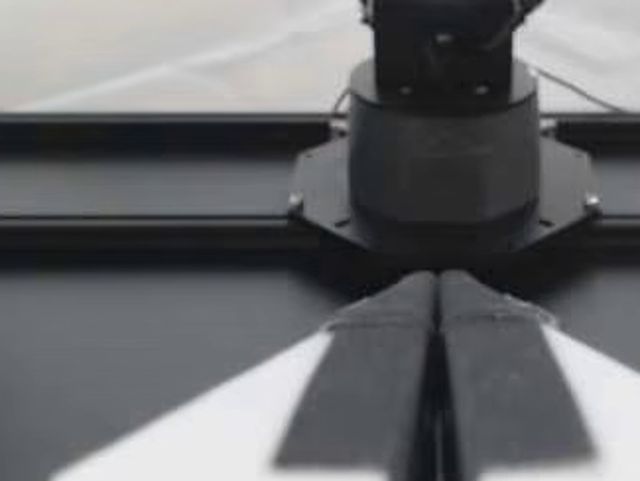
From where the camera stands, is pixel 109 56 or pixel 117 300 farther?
pixel 109 56

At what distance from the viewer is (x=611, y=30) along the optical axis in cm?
100.5

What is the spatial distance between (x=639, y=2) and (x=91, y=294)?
506 mm

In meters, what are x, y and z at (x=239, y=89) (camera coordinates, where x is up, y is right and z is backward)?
(0.123, -0.065, -1.043)

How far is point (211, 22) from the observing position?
40.71 inches

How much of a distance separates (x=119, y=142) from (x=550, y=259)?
1.119 ft

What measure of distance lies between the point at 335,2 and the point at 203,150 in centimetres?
21.2

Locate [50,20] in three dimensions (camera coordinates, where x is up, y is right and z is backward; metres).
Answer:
(0.173, -0.211, -1.018)

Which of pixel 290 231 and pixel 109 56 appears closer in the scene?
pixel 290 231

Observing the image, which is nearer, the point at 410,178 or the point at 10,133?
the point at 410,178

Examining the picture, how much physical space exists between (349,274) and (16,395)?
200mm

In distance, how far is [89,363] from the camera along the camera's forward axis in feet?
2.233

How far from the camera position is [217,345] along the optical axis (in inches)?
27.05

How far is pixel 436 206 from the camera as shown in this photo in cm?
74.4

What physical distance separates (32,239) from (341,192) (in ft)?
0.627

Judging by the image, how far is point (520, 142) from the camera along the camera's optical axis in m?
0.740

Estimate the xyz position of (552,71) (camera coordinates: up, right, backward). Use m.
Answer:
(0.136, 0.186, -1.000)

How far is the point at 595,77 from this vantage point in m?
0.989

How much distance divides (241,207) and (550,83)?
303mm

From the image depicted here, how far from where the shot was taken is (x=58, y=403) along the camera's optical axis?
0.650 meters

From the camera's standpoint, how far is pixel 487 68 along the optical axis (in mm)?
721
